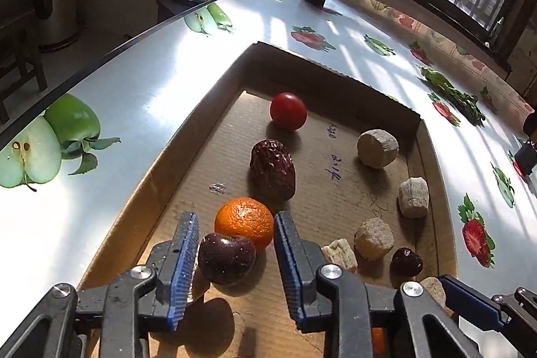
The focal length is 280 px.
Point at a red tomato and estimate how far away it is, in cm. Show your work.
Location: (287, 110)
Edges: (273, 97), (302, 126)
Size in the image = sqrt((302 - 273)**2 + (126 - 97)**2) = 41 px
Actual size ~ 3.4 cm
Depth = focal length * actual size / size in the image = 280 * 3.4 / 41 = 23.2 cm
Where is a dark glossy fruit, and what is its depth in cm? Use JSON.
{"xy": [225, 257], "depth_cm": 10.5}
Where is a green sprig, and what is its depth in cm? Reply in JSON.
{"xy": [452, 92], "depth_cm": 41.8}
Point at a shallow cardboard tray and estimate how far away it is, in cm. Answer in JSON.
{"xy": [165, 168], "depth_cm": 15.4}
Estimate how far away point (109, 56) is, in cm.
22.4
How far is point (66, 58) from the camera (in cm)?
142.8
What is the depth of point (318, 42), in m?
0.40
